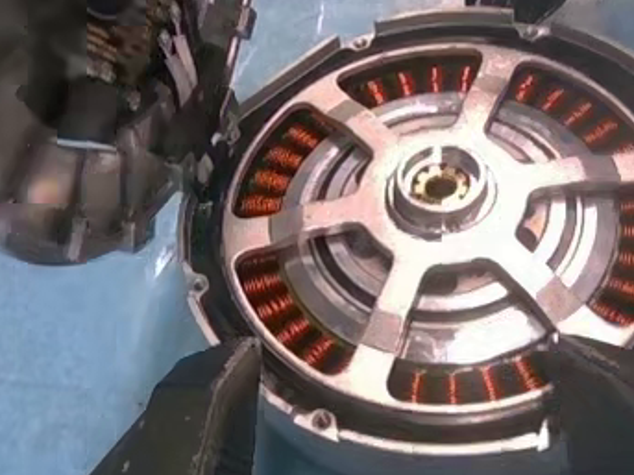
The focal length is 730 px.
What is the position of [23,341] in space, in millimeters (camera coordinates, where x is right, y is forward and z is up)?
(-66, 163, -24)

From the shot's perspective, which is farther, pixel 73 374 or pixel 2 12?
pixel 73 374

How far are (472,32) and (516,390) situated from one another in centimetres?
7.5

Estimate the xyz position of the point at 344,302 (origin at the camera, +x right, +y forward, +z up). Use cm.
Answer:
(0.5, 12.9, -1.2)

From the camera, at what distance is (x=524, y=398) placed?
10.9 cm

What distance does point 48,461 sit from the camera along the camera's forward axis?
144mm

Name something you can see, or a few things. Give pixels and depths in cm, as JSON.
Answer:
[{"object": "spoked rotor", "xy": [444, 200], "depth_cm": 13.1}]

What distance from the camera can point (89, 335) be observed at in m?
0.161

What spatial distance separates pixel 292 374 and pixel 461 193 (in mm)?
44

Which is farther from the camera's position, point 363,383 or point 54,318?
point 54,318

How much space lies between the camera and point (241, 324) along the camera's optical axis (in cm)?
12.7

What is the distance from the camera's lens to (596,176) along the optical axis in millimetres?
131

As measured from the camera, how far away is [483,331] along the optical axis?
0.394 ft

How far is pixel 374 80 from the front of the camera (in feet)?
0.485

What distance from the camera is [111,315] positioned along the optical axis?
163mm

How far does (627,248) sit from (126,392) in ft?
0.333

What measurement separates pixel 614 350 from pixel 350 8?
14.3cm
